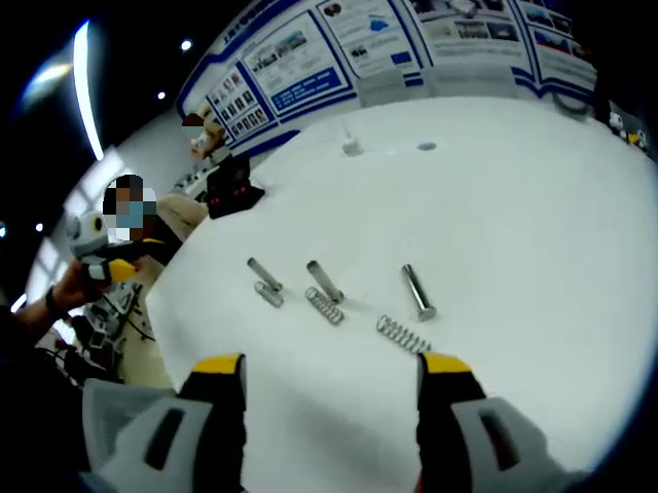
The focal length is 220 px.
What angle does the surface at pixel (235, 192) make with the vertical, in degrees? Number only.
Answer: 36
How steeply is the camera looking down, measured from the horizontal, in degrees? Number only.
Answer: 39
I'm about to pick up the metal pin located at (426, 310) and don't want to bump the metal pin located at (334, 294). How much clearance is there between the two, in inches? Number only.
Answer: 2.5
